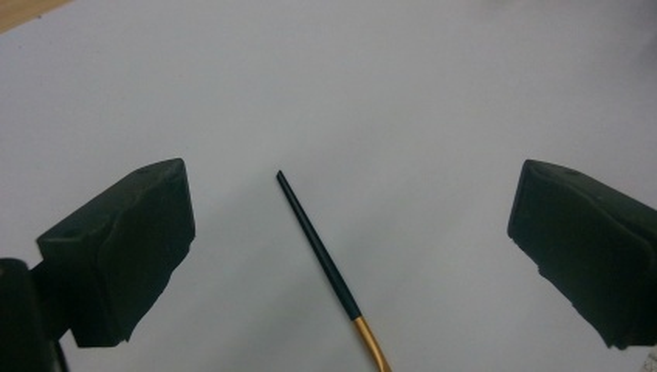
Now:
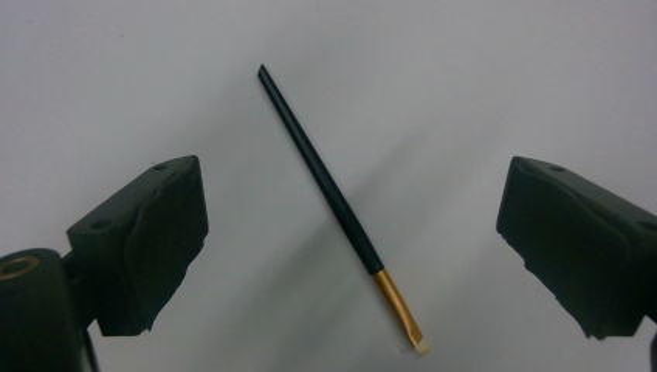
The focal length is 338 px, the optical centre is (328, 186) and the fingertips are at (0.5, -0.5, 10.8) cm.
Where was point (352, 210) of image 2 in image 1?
[336, 266]
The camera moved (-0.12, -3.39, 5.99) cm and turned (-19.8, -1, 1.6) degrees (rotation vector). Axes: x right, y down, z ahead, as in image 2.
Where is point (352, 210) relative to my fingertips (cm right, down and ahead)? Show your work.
Same point in image 1: (336, 266)
Lens distortion: small
Without the rotation = (336, 266) rotated by (19.8, 1, -1.6) degrees = (342, 147)
Disparity in y = 147 − 210 = -63 px
Pixels from centre = 147 − 186 = -39 px
Depth = (focal length × move down − pixels from centre × move ahead) ÷ disparity = (338 × (-3.39) − (-39) × 5.99) ÷ (-63) = (-1145.82 − (-233.61)) ÷ (-63) = -912.21 ÷ (-63) = 14.5 cm
Right of the camera = (x − centre x) × depth ÷ focal length = (352 − 328) × 14.5 ÷ 338 = 1.0 cm
Down from the camera = (y − centre y) × depth ÷ focal length = (210 − 186) × 14.5 ÷ 338 = 1.0 cm
From the fingertips = (right, down, depth) − fingertips = (1.0, 1.0, 14.5) − (0.5, -0.5, 10.8) = (0.5, 1.5, 3.7) cm
If I closed now, would that point be between the fingertips? no
